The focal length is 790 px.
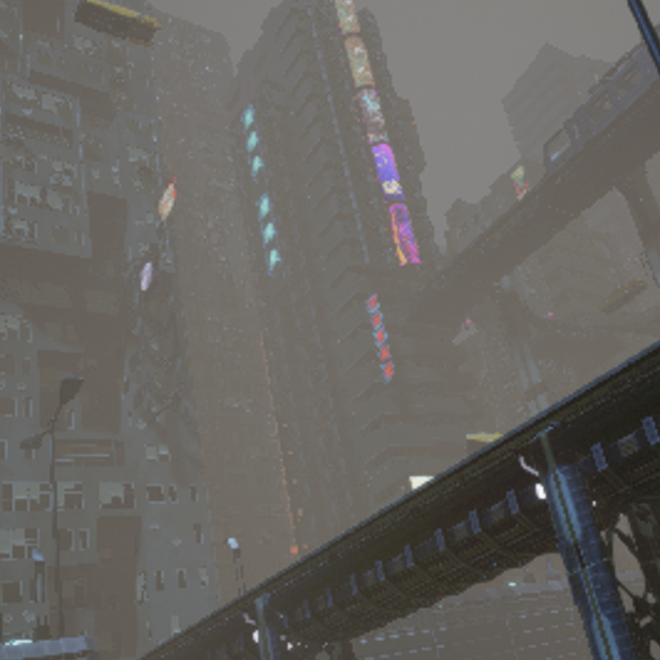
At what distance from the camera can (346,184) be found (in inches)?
3123

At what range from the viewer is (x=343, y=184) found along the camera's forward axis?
79.1 m

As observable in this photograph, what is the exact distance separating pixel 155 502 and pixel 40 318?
49.3 ft

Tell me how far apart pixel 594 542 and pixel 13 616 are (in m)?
42.2

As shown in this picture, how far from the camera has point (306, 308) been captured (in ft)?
263

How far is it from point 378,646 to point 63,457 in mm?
25386

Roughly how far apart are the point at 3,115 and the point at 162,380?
21840 millimetres

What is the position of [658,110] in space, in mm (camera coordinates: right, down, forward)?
(22719, -15016, 52912)

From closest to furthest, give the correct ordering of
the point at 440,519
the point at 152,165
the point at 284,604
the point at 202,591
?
the point at 440,519
the point at 284,604
the point at 202,591
the point at 152,165

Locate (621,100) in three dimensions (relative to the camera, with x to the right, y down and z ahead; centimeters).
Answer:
(2068, -1605, 5460)

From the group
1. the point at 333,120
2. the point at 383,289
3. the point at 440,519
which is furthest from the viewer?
the point at 333,120

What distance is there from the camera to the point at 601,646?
572 inches

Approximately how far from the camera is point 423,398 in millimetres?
70111

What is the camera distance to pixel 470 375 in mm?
74845

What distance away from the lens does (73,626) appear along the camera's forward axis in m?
50.6

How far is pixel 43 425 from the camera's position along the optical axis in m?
56.4

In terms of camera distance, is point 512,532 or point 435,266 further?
point 435,266

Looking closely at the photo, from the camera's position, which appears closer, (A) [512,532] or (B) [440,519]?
(A) [512,532]

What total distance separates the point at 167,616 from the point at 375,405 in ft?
80.1

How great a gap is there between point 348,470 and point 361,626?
152 ft

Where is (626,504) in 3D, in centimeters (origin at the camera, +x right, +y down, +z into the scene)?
(631, 371, 1585)

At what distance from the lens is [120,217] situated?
6538 cm

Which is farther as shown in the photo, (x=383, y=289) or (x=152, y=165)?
(x=383, y=289)
